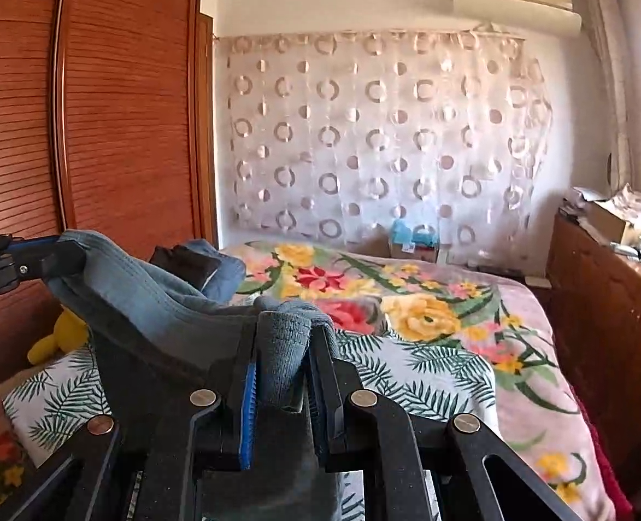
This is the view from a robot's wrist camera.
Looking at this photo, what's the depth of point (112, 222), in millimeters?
about 1149 mm

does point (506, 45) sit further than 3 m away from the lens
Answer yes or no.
no

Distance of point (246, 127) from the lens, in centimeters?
about 269.0 cm

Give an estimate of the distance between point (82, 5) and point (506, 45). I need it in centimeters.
about 252.6 cm

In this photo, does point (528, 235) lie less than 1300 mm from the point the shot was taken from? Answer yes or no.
no

